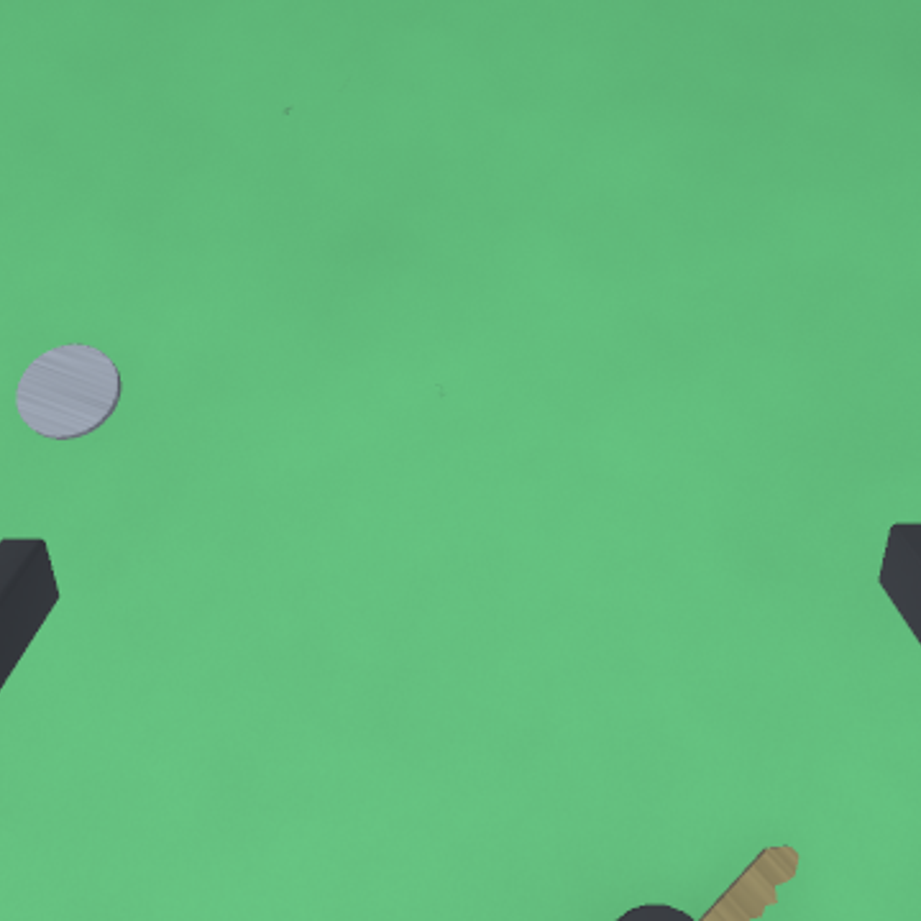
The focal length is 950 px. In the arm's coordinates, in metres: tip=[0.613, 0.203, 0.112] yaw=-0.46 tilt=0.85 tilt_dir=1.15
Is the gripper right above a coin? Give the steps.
Coin: at (67, 392)
Spot straight below the gripper: (489, 640)
Gap right in the picture ≈ -0.084 m
Gap up in the picture ≈ 0.052 m
Picture right, in the arm's axes = (cos(yaw), sin(yaw)) = (cos(-0.46), sin(-0.46)) = (0.896, -0.444)
Picture up, in the arm's axes = (-sin(yaw), cos(yaw)) = (0.444, 0.896)
Move = gap right * picture right + gap up * picture up = -0.084 * (0.896, -0.444) + 0.052 * (0.444, 0.896) = (-0.052, 0.084) m
Goal = tip + move = (0.613, 0.203) + (-0.052, 0.084) = (0.561, 0.287) m
Distance to move = sqrt((-0.052)^2 + 0.084^2) = 0.099 m
Lined up (within 0.02 m)? 0.099 >= 0.02, so no
